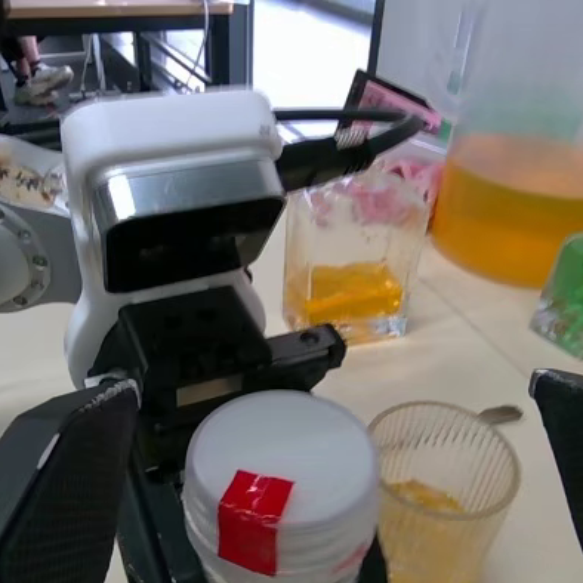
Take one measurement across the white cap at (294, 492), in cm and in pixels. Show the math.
Real size ≈ 3.6 cm
Opposite edges: (184, 492), (378, 492)
Size in pixels = 378 - 184 = 194 px
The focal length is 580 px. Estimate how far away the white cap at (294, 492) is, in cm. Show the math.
Depth = focal length * real size / size in pixels = 580 * 3.6 / 194 = 10.8 cm
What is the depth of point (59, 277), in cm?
23.6
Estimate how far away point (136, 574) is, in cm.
13.6
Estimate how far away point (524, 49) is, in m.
0.465
